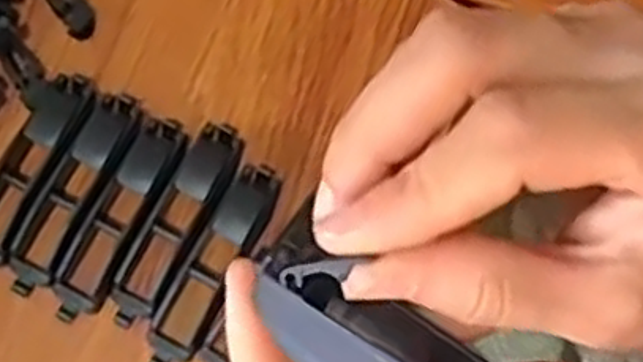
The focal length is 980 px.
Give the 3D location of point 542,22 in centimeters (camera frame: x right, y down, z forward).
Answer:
(4.2, -3.0, 19.0)

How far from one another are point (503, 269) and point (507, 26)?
0.156 ft

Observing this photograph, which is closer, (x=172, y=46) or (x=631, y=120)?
(x=631, y=120)

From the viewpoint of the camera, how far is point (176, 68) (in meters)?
0.366

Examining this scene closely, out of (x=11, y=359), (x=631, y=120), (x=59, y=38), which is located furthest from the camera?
(x=59, y=38)

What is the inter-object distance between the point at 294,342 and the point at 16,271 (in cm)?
16.6

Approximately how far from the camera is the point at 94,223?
13.29 inches

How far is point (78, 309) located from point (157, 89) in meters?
0.086

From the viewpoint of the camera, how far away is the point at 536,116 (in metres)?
0.179

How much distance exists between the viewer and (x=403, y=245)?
0.626ft

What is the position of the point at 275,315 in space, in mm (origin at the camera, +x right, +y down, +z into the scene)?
(-10, 28, 205)

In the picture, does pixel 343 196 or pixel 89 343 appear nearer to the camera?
pixel 343 196

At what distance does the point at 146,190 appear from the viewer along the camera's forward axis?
1.111 ft

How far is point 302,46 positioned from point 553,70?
0.193 metres

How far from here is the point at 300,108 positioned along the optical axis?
366 mm

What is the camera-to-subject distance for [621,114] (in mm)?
181

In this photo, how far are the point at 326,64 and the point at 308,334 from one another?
7.18 inches

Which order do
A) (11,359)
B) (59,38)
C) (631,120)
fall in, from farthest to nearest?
(59,38) → (11,359) → (631,120)

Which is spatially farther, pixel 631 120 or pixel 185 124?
pixel 185 124

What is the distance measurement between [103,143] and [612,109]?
207 millimetres

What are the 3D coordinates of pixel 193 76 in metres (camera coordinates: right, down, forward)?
(-0.048, -0.039, 0.366)

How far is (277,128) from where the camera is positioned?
1.194 ft

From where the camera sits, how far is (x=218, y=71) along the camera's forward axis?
1.204 ft
